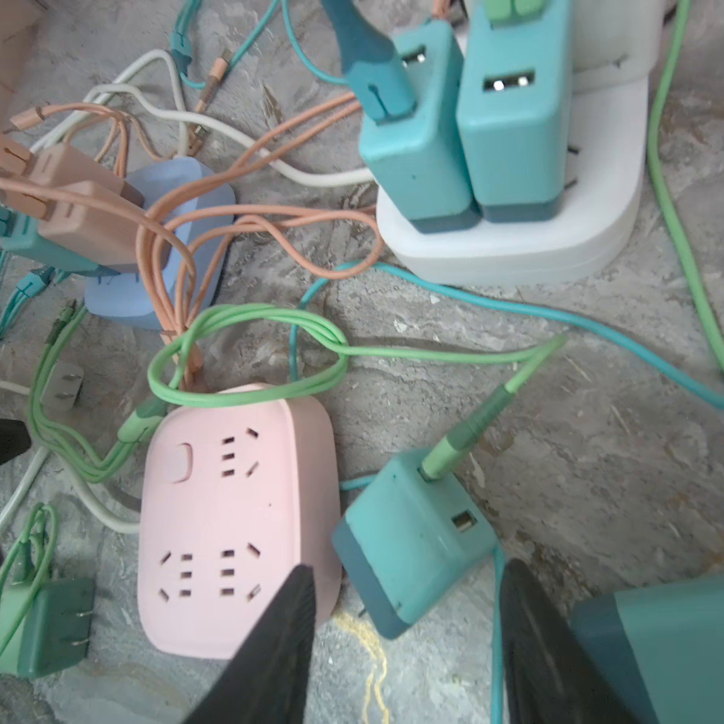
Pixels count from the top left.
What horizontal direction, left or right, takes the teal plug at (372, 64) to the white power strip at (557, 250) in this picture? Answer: Right
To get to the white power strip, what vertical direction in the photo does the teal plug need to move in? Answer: Down
